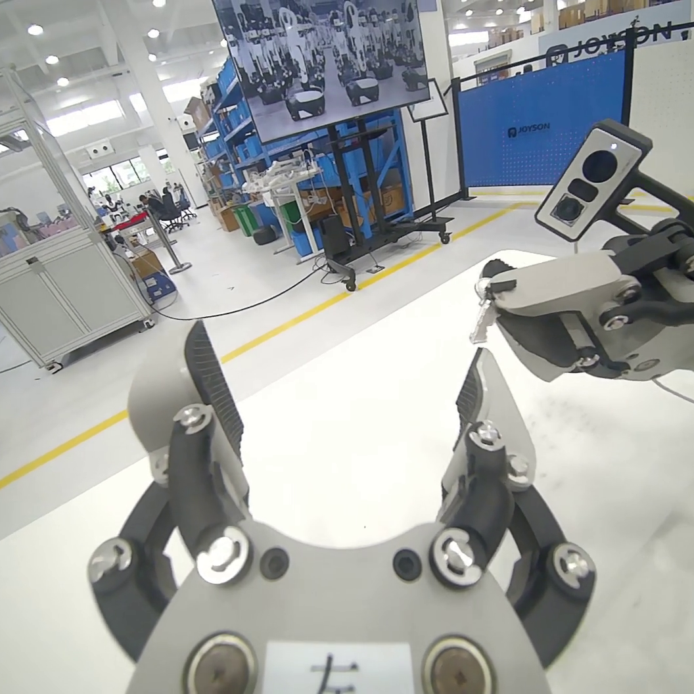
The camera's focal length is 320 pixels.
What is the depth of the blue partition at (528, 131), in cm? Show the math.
Actual size: about 131.7 cm
Edge pixels: (463, 147), (621, 109)
Size in pixels = sqrt((621 - 463)^2 + (147 - 109)^2) = 163 px
Depth = focal length * actual size / size in pixels = 320 * 131.7 / 163 = 258.6 cm
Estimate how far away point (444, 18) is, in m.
2.53
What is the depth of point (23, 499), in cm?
140.1
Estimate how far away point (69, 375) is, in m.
2.39
